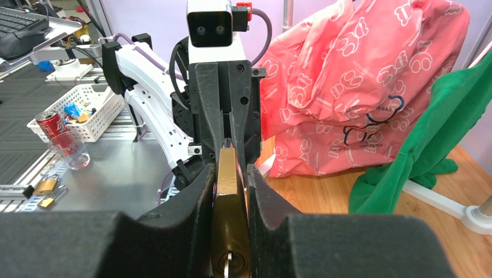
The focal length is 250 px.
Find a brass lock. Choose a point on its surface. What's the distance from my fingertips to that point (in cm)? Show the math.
Where the fingertips would meet: at (233, 170), depth ≈ 14.9 cm
Brass lock: at (46, 185), depth ≈ 67.9 cm
Ahead = object depth − fingertip depth = 67.9 − 14.9 = 53.0 cm
Right of the fingertips ≈ -53.4 cm
Down from the fingertips ≈ 11.2 cm
Total distance = √(ahead² + right² + down²) = √(53.0² + (-53.4)² + 11.2²) = 76.1 cm
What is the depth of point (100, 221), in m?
0.036
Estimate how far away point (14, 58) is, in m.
0.496
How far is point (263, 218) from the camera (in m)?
0.070
